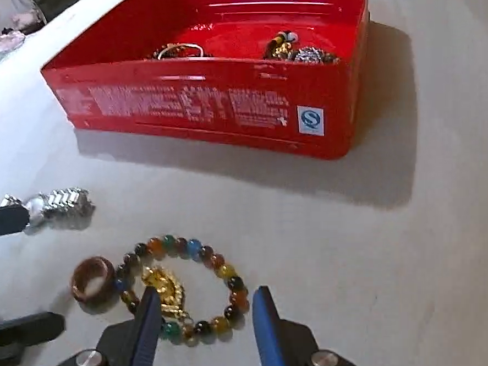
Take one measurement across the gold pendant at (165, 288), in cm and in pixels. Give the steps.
True size ≈ 3.1 cm
Endpoints: (152, 267), (183, 317)
Size in pixels = √((183 - 152)² + (317 - 267)²) = 59 px
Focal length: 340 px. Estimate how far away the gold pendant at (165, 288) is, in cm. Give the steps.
Distance = focal length × true size / size in pixels = 340 × 3.1 / 59 = 17.9 cm
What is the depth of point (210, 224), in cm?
19.4
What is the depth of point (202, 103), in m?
0.21
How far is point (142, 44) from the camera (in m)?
0.34
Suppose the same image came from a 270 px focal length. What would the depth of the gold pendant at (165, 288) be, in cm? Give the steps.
Distance = focal length × true size / size in pixels = 270 × 3.1 / 59 = 14.2 cm
